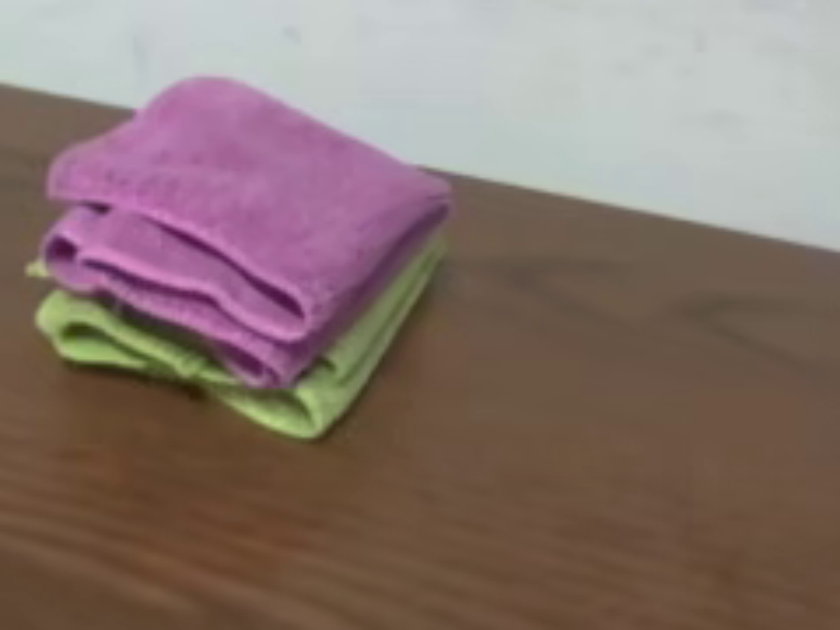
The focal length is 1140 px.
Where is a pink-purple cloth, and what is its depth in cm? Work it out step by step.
Pixel: (243, 225)
Opposite edges: (85, 144), (373, 296)
Span in pixels = √((373 - 85)² + (296 - 144)²) = 326 px
Real span ≈ 11.7 cm
Depth = focal length · real span / span in pixels = 1140 · 11.7 / 326 = 40.9 cm
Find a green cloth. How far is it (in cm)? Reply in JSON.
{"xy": [103, 337], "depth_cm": 41.2}
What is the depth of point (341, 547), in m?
0.360
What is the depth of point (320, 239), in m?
0.394
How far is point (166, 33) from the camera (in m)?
0.647
